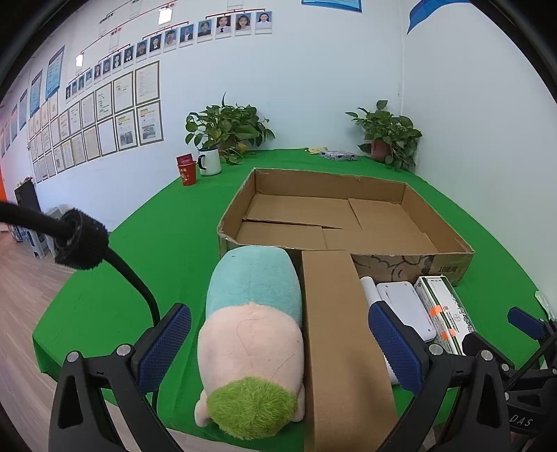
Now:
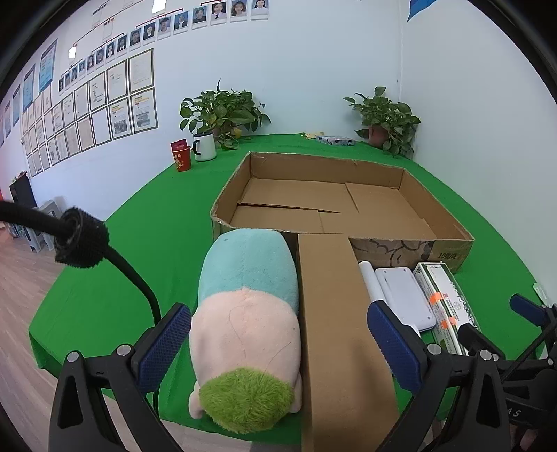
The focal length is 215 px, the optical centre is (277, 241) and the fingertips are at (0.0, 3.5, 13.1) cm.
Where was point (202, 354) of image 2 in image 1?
[210, 364]
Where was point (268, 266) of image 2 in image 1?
[273, 282]
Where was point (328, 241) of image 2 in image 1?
[331, 257]
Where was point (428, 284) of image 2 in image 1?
[428, 297]
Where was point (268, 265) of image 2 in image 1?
[274, 281]
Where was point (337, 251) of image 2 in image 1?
[339, 267]
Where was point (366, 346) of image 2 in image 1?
[367, 357]
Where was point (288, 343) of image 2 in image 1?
[292, 355]
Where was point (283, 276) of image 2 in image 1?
[288, 291]
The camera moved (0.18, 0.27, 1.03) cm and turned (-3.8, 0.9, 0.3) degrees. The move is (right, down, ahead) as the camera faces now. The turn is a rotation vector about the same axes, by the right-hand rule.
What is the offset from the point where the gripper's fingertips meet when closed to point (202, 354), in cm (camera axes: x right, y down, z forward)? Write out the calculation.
Match in image 1: (210, 364)
Lens distortion: too large to triangulate
Depth: about 13.3 cm
Right of the camera: about -5.4 cm
Down from the camera: about 8.1 cm
Offset = (right, down, depth) - fingertips = (-5.4, 8.1, 13.3) - (0.0, 3.5, 13.1) = (-5.4, 4.6, 0.2) cm
Would the fingertips close on that exact spot? no
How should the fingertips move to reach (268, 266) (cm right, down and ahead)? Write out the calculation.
Match in image 1: (273, 282)
Lens distortion: small
With the camera's turn undone = (273, 282) rotated by (3.8, -0.9, -0.3) degrees = (270, 267)
Shift in x = 270 - 268 = 2 px, too small to triangulate
Depth: about 19.1 cm
Right of the camera = (x - centre x) * depth / focal length = (268 - 277) * 19.1 / 215 = -0.8 cm
Down from the camera = (y - centre y) * depth / focal length = (266 - 241) * 19.1 / 215 = 2.2 cm
Offset = (right, down, depth) - fingertips = (-0.8, 2.2, 19.1) - (0.0, 3.5, 13.1) = (-0.8, -1.3, 6.0) cm
Would the fingertips close on that exact spot? no
